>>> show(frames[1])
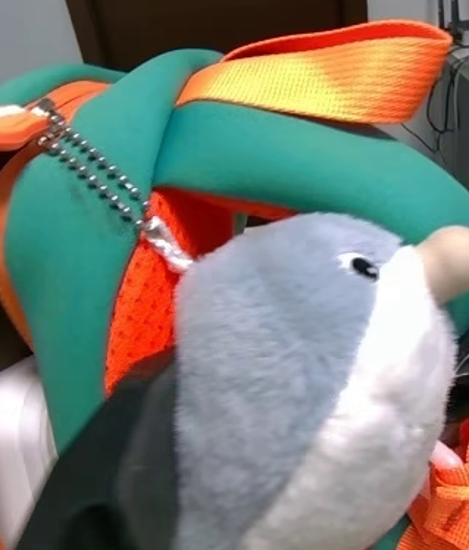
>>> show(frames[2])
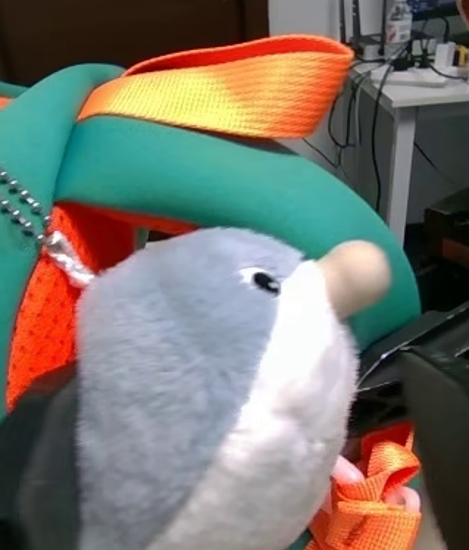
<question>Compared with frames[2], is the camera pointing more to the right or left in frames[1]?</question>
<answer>left</answer>
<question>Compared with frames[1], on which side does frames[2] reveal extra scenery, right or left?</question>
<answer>right</answer>
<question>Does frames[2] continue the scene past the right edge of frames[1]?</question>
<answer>yes</answer>
